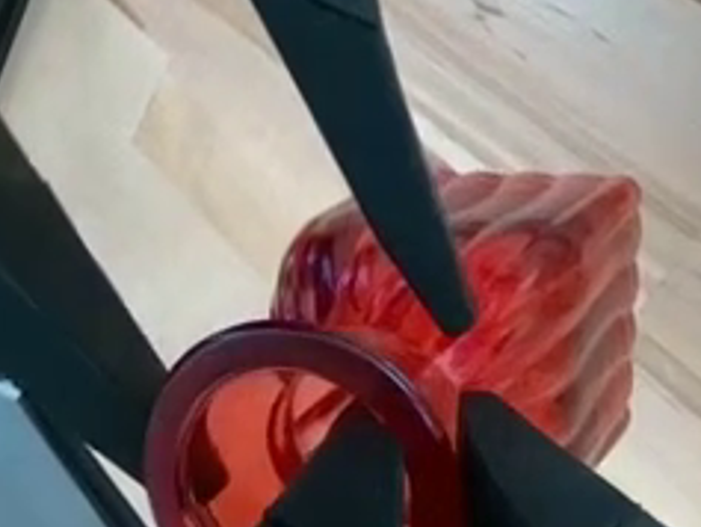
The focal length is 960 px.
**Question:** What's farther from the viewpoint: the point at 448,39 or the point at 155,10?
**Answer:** point at 155,10

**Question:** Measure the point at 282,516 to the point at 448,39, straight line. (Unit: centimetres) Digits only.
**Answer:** 28.3

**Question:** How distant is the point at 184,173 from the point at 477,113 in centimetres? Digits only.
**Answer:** 14.5

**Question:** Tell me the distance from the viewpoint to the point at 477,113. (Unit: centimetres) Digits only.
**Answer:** 33.2

